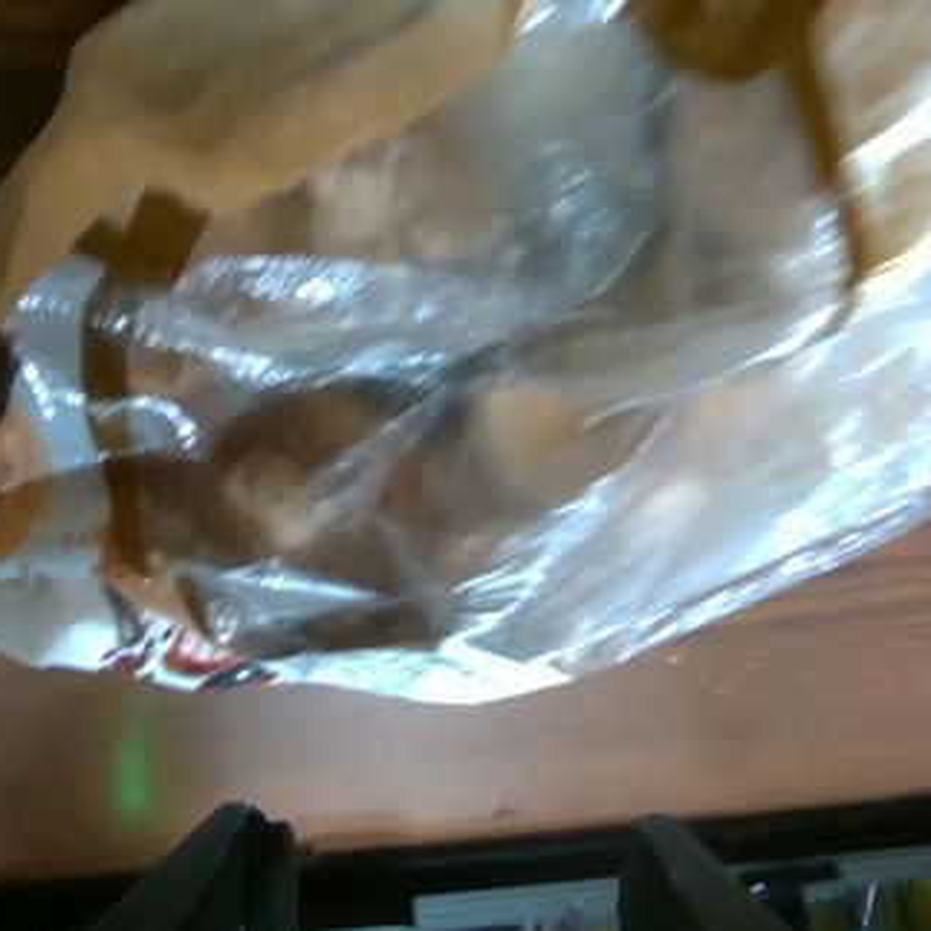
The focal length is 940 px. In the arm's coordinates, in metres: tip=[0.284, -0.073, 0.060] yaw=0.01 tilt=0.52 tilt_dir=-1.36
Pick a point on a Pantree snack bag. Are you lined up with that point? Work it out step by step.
Pantree snack bag: at (435, 403)
Going straight down, the gripper lands at: (413, 604)
Error right in the picture: about 0.004 m
Error up in the picture: about 0.018 m
Picture right, in the arm's axes = (cos(yaw), sin(yaw)) = (cos(0.01), sin(0.01)) = (1.000, 0.010)
Picture up, in the arm's axes = (-sin(yaw), cos(yaw)) = (-0.010, 1.000)
Move = error right * picture right + error up * picture up = 0.004 * (1.000, 0.010) + 0.018 * (-0.010, 1.000) = (0.004, 0.018) m
New position = tip + move = (0.284, -0.073) + (0.004, 0.018) = (0.288, -0.055) m
Length of the move = sqrt(0.004^2 + 0.018^2) = 0.018 m
Lined up (within 0.02 m)? 0.018 < 0.02, so yes
